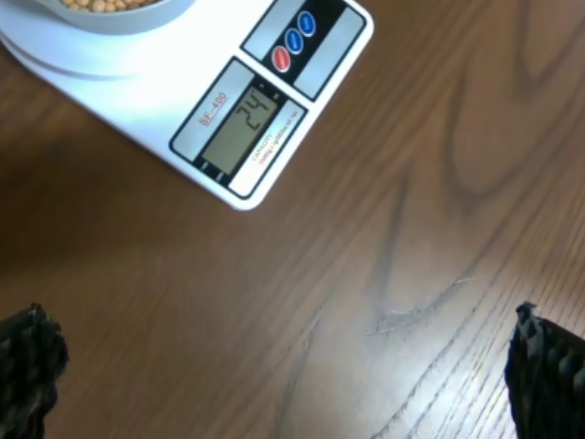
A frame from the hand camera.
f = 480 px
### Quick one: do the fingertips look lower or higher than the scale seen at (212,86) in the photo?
lower

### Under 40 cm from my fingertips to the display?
yes

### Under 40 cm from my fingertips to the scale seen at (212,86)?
yes

